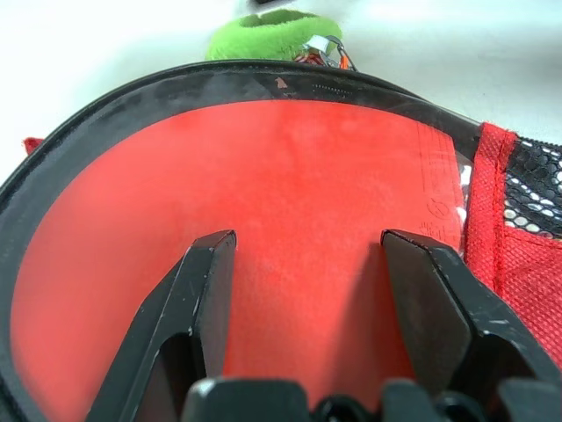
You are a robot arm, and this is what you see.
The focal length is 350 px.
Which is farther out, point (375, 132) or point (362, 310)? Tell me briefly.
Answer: Point (375, 132) is further away.
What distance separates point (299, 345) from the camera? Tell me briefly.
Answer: Somewhere near 0.094 m.
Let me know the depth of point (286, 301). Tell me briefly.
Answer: Roughly 0.102 m from the viewpoint.
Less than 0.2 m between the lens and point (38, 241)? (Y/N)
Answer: Y
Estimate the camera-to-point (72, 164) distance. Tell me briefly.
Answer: Somewhere near 0.134 m.
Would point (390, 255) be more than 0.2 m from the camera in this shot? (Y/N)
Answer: N
